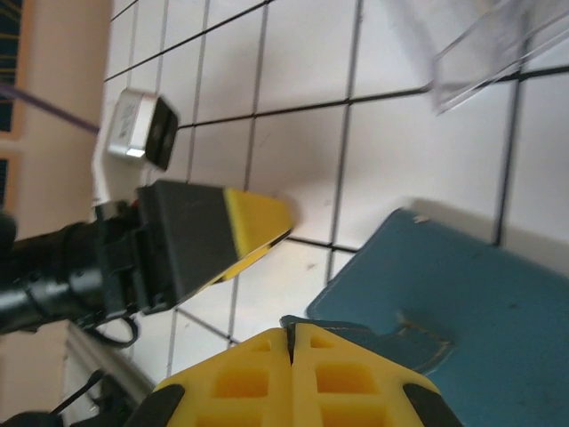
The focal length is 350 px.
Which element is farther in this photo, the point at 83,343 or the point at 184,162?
the point at 83,343

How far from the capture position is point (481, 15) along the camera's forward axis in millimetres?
181

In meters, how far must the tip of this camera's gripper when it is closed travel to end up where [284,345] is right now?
0.016

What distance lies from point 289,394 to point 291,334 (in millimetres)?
24

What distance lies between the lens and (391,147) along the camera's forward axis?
0.216m

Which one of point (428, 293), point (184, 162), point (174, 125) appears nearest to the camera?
point (428, 293)

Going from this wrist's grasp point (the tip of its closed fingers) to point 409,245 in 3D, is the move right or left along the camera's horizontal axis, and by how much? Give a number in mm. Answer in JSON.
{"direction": "right", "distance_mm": 67}

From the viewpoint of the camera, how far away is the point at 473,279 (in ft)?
0.556

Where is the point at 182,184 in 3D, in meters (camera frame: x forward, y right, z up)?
(0.172, -0.050, 0.016)

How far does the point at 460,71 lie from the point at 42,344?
76.1cm

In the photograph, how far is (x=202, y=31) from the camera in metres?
0.378

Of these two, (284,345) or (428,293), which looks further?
(428,293)

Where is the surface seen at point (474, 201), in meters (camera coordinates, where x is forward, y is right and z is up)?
(0.181, 0.099, 0.008)

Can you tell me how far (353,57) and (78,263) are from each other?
0.712 feet

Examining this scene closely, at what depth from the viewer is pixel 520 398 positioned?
0.153 meters

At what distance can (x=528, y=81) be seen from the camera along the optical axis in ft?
0.548

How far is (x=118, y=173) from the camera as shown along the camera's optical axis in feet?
0.677

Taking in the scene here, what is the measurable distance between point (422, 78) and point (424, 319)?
5.35 inches

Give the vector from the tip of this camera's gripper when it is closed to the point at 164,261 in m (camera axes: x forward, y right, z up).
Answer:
(0.082, -0.062, 0.012)

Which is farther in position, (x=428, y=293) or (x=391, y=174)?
(x=391, y=174)

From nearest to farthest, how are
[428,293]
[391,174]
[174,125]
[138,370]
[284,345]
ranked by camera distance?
[284,345] < [428,293] < [391,174] < [174,125] < [138,370]

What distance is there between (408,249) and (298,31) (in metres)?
0.194

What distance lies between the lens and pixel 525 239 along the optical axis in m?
0.165

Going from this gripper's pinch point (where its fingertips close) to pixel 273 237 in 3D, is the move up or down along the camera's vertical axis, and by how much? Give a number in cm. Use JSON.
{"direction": "up", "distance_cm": 2.3}

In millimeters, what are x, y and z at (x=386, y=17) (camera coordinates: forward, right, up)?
(222, 65, 127)

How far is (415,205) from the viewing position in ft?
0.666

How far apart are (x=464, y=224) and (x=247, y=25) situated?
0.262 meters
